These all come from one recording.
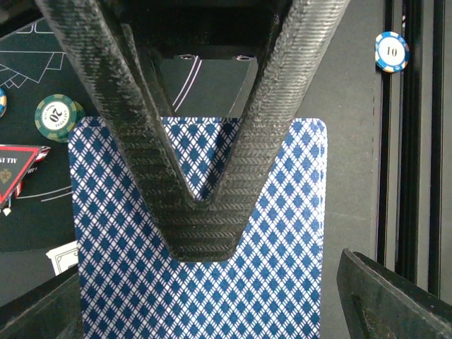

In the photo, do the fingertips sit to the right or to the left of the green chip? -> Right
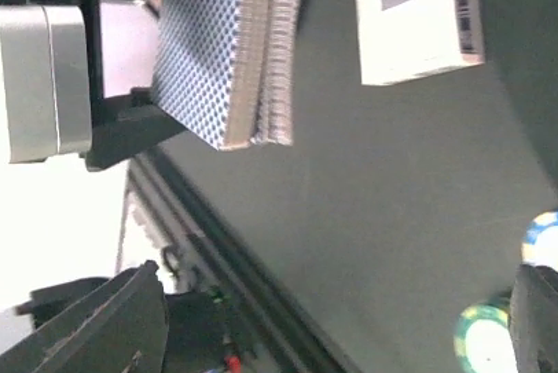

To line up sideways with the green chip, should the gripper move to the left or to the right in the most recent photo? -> Right
